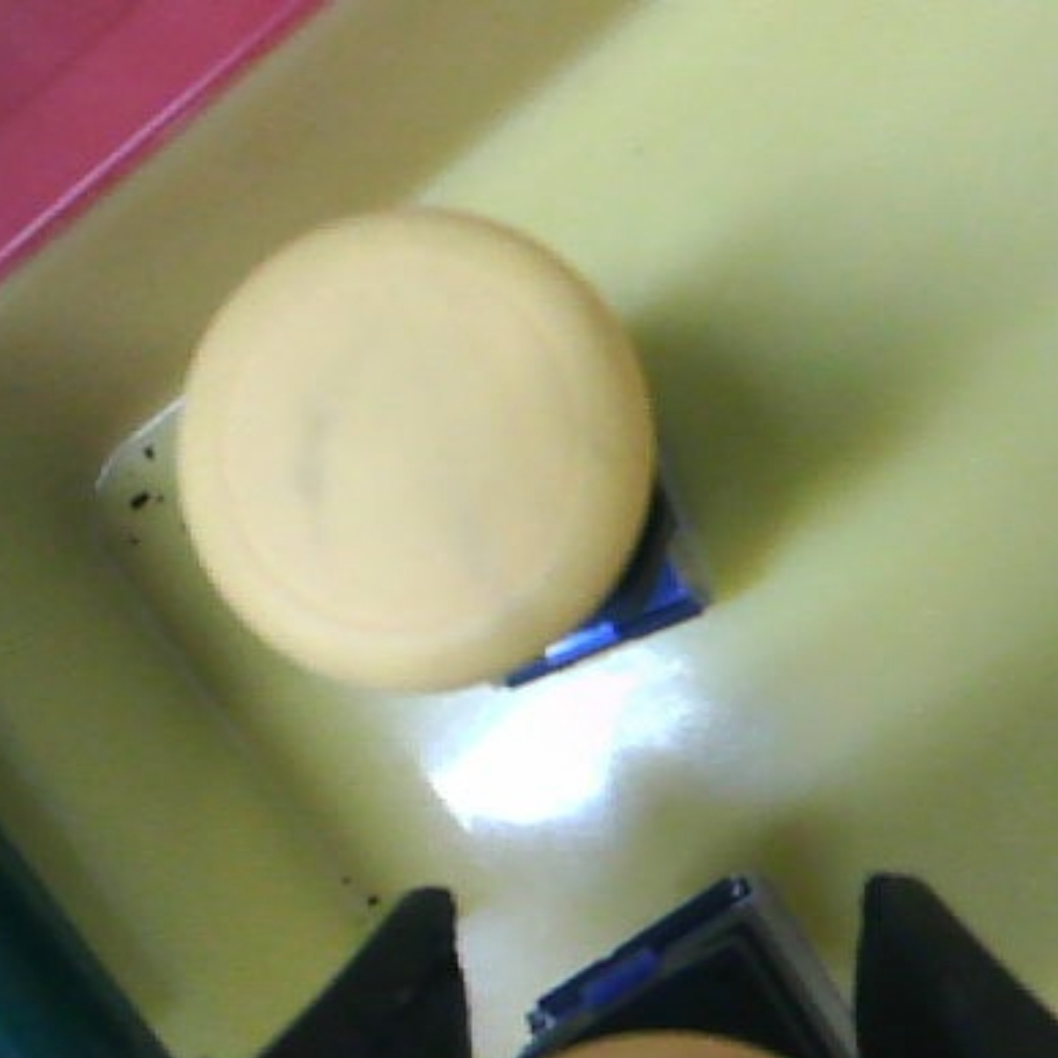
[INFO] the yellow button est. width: 3.8 centimetres
